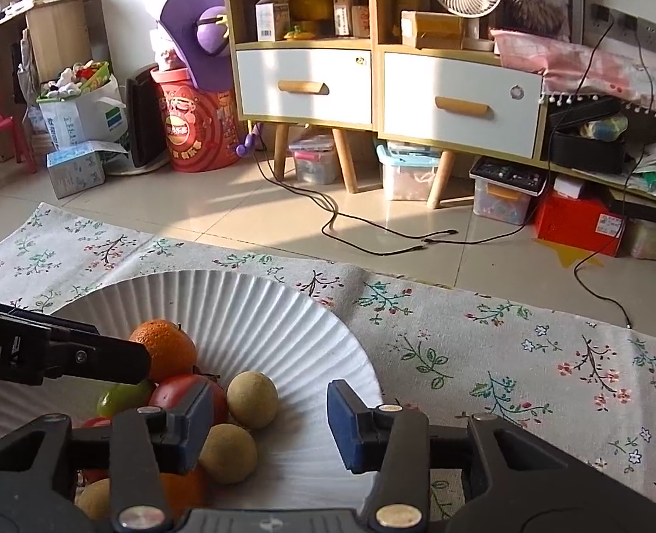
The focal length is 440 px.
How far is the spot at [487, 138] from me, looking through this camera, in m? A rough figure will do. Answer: Roughly 0.91 m
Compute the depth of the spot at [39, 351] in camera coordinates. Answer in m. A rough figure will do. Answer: Roughly 0.11 m
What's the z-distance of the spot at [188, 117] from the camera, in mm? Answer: Roughly 1214 mm
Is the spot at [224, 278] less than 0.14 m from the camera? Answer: No
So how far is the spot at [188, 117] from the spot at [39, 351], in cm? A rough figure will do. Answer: Roughly 125 cm
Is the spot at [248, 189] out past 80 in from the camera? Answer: No
